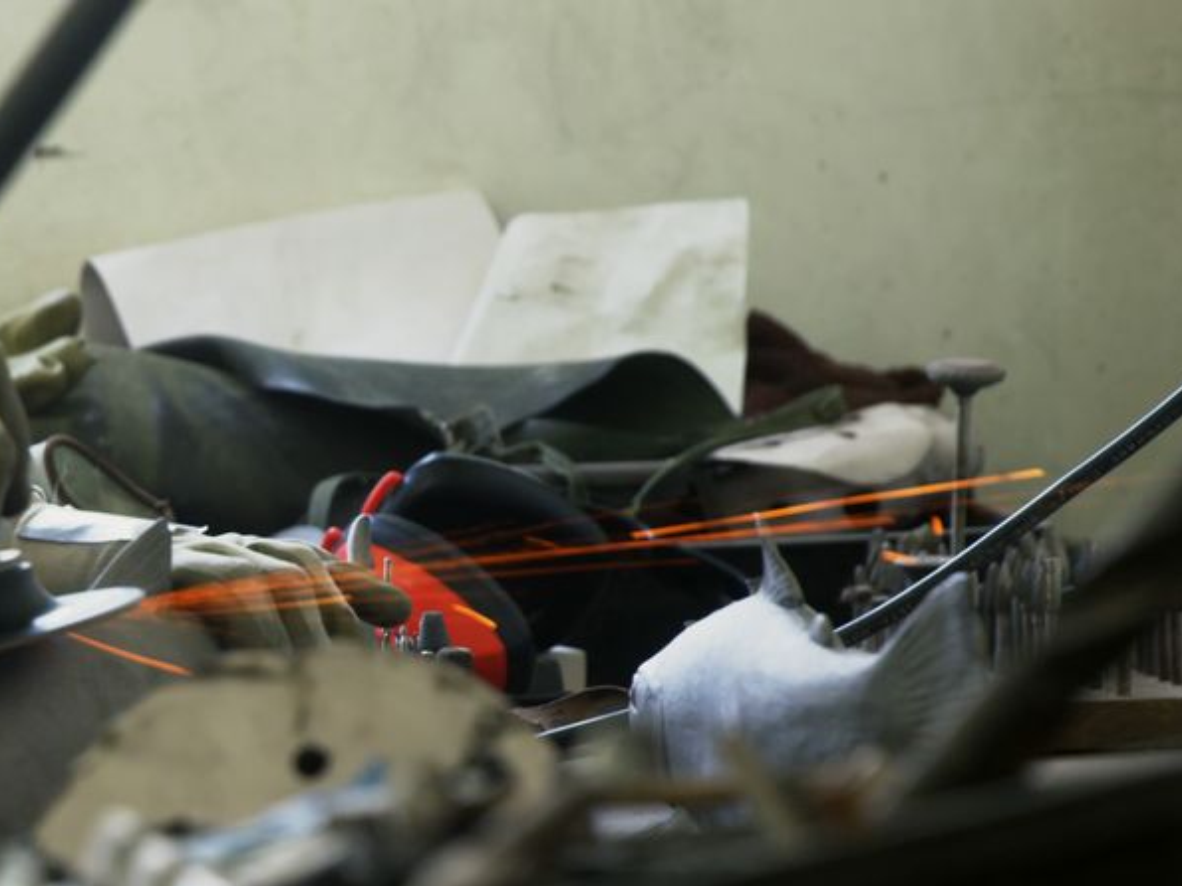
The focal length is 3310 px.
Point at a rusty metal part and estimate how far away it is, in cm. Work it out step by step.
Position in the image: (291, 738)
Edges: (76, 773), (505, 704)
Apparent size = √((505 - 76)² + (773 - 704)²) = 435 px
Real size ≈ 12.5 cm
Depth = focal length · real size / apparent size = 3310 · 12.5 / 435 = 95.1 cm
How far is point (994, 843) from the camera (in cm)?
81.1
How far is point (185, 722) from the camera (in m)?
0.959
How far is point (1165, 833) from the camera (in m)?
0.829
